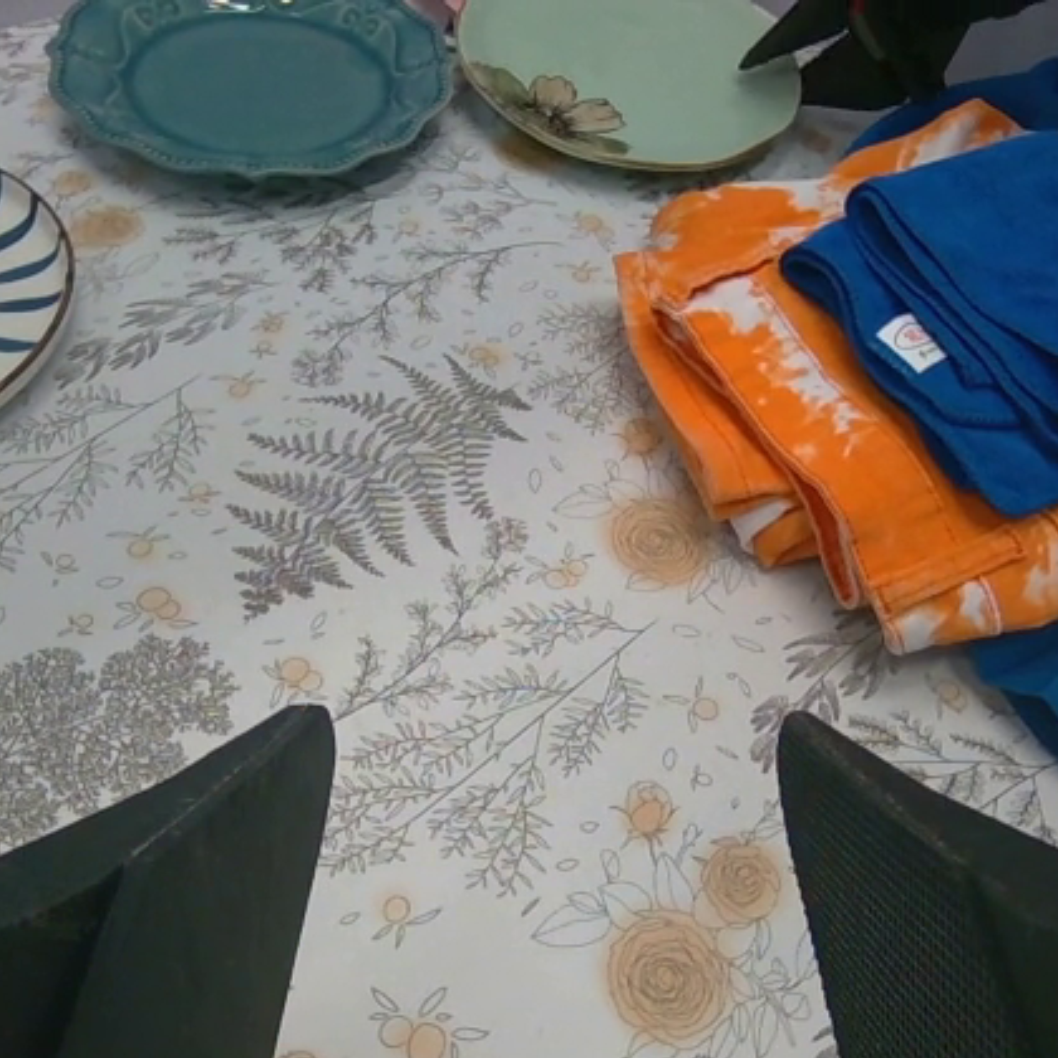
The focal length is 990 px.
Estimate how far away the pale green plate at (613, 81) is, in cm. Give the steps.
Actual size ~ 18.7 cm
Edge pixels: (474, 85), (799, 85)
Size in the image = 799 - 474 = 325 px
Distance from the camera = focal length * actual size / size in the image = 990 * 18.7 / 325 = 57.0 cm
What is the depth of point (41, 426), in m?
0.39
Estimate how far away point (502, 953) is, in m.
0.31
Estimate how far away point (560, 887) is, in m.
0.32
